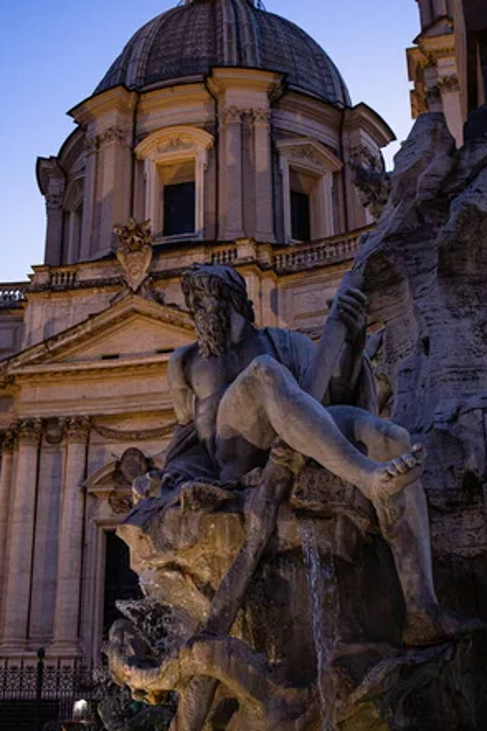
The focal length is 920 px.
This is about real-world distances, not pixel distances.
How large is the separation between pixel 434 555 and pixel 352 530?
1.67 ft

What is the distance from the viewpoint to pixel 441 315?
5074mm

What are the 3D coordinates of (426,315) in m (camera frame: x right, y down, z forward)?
(1.02, -0.28, 5.13)

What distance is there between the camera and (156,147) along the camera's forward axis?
104 ft

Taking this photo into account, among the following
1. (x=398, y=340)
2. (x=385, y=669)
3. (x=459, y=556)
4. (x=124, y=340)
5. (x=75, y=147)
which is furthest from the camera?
(x=75, y=147)

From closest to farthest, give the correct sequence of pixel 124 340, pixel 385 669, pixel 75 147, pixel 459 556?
pixel 385 669
pixel 459 556
pixel 124 340
pixel 75 147

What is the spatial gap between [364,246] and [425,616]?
2.75 m

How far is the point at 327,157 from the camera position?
32.8 meters

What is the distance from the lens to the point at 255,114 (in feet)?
103

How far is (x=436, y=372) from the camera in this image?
16.3ft

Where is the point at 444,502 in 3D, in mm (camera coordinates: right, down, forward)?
(982, 668, 4491)

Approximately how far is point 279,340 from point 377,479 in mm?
1453

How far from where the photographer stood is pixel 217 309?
505 cm

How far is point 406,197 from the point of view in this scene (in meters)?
5.69

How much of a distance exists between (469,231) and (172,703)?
4.08m

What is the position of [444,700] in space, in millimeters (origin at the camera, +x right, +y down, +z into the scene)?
(866, 1442, 3973)

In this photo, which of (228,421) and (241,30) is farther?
(241,30)

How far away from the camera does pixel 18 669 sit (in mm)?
22069

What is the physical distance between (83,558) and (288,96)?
18.0m

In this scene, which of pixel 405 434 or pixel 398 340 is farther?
pixel 398 340

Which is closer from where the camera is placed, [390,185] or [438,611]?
[438,611]

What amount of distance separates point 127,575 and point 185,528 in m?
20.9

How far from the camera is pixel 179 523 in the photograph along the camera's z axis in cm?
432
